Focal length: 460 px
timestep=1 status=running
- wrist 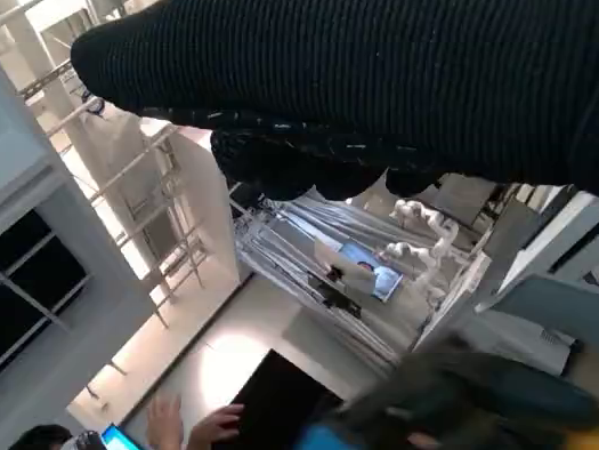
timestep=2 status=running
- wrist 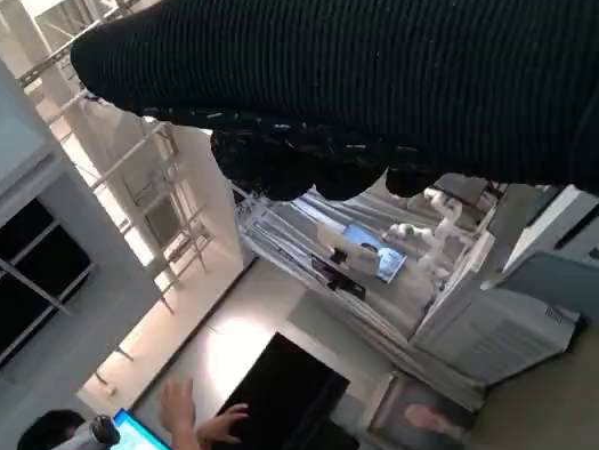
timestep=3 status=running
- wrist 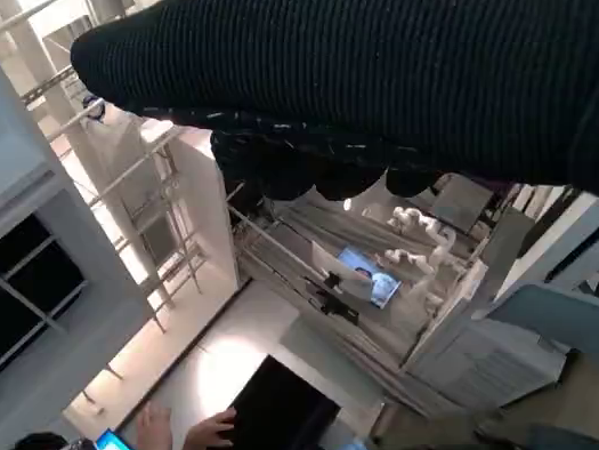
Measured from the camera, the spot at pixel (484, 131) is 6 cm away.
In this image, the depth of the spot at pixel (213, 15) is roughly 7 cm.
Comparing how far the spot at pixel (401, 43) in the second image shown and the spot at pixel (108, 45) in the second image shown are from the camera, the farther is the spot at pixel (108, 45) in the second image shown.
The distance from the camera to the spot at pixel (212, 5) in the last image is 7 cm.
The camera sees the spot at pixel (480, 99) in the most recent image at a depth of 6 cm.
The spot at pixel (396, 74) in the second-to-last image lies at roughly 6 cm from the camera.
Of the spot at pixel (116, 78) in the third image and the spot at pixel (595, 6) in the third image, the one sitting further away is the spot at pixel (116, 78) in the third image.
